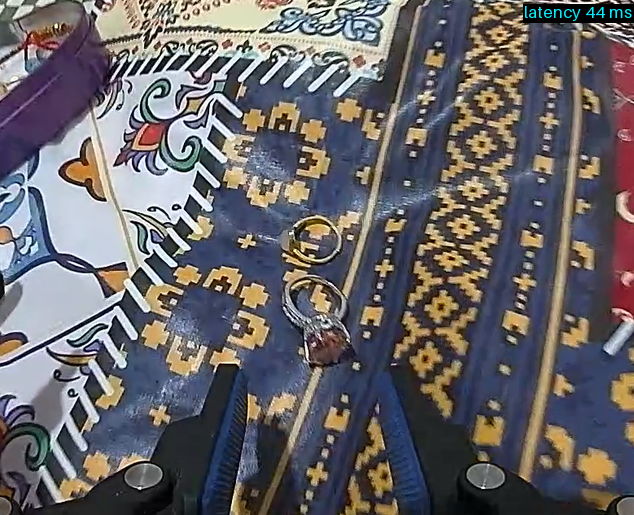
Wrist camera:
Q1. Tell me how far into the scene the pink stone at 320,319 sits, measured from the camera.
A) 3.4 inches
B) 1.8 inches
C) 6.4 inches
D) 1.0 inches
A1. C)

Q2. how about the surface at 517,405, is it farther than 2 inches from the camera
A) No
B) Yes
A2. B)

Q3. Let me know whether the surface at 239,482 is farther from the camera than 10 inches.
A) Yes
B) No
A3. B)

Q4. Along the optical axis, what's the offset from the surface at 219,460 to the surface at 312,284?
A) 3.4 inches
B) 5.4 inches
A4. A)

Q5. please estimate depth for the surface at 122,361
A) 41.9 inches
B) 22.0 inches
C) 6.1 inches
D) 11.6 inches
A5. C)

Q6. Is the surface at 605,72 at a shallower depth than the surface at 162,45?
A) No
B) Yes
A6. B)

